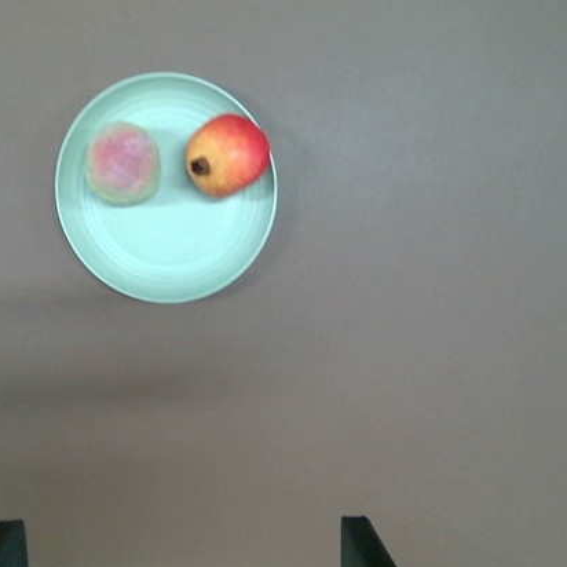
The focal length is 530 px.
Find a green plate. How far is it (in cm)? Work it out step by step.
Position in the image: (178, 247)
Opposite edges: (165, 73), (165, 302)
Size in the image = 302 − 73 = 229 px
Real size ≈ 22.7 cm
Depth = focal length × real size / size in the image = 530 × 22.7 / 229 = 52.5 cm
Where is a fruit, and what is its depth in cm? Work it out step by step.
Position in the image: (230, 150)
Opposite edges: (196, 185), (257, 125)
Size in the image = √((257 − 196)² + (185 − 125)²) = 86 px
Real size ≈ 7.8 cm
Depth = focal length × real size / size in the image = 530 × 7.8 / 86 = 48.1 cm
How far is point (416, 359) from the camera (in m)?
0.59
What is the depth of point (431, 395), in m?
0.60
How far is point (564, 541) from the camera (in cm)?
63.5
